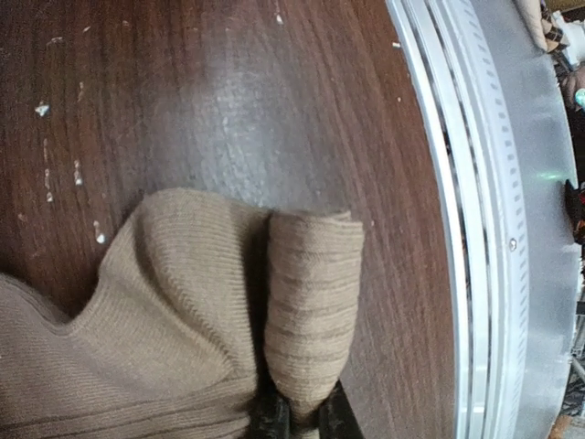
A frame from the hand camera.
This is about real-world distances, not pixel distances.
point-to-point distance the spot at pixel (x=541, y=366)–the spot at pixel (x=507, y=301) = 9 inches
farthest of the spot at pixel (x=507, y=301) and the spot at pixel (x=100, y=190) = The spot at pixel (x=507, y=301)
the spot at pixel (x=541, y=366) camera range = 11 inches
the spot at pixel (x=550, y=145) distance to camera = 11 inches
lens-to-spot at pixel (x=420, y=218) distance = 5 inches
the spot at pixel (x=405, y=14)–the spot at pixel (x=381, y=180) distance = 4 inches
